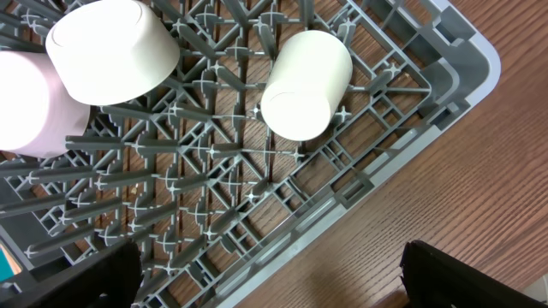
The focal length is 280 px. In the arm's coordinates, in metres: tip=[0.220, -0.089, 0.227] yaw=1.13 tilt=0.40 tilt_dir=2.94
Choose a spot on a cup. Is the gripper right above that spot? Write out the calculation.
Cup: at (311, 74)
Going straight down, the gripper lands at: (292, 176)
Gap right in the picture ≈ 0.016 m
Gap up in the picture ≈ 0.092 m
Picture right, in the arm's axes = (cos(yaw), sin(yaw)) = (cos(1.13), sin(1.13)) = (0.427, 0.904)
Picture up, in the arm's axes = (-sin(yaw), cos(yaw)) = (-0.904, 0.427)
Move = gap right × picture right + gap up × picture up = 0.016 × (0.427, 0.904) + 0.092 × (-0.904, 0.427) = (-0.076, 0.054) m
Goal = tip + move = (0.220, -0.089) + (-0.076, 0.054) = (0.144, -0.035) m
Distance to move = √((-0.076)² + 0.054²) = 0.093 m
Lined up (within 0.02 m)? 0.093 ≥ 0.02, so no
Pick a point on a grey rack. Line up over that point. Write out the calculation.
Grey rack: at (440, 56)
Going straight down, the gripper lands at: (292, 176)
Gap right in the picture ≈ 0.136 m
Gap up in the picture ≈ 0.119 m
Picture right, in the arm's axes = (cos(yaw), sin(yaw)) = (cos(1.13), sin(1.13)) = (0.427, 0.904)
Picture up, in the arm's axes = (-sin(yaw), cos(yaw)) = (-0.904, 0.427)
Move = gap right × picture right + gap up × picture up = 0.136 × (0.427, 0.904) + 0.119 × (-0.904, 0.427) = (-0.050, 0.174) m
Goal = tip + move = (0.220, -0.089) + (-0.050, 0.174) = (0.170, 0.085) m
Distance to move = √((-0.050)² + 0.174²) = 0.181 m
Lined up already (within 0.02 m)? 0.181 ≥ 0.02, so no
